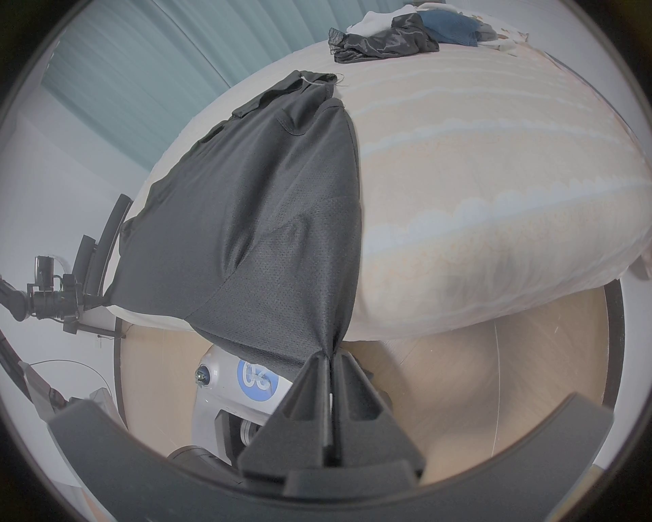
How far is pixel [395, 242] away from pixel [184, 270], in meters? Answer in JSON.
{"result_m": 0.222}
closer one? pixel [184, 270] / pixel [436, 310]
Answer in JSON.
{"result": "pixel [436, 310]"}
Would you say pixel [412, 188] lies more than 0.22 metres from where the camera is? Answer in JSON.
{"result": false}
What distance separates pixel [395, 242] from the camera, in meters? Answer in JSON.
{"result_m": 0.096}
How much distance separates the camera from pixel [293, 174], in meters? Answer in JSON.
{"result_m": 0.133}
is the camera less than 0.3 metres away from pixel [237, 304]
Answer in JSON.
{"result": true}
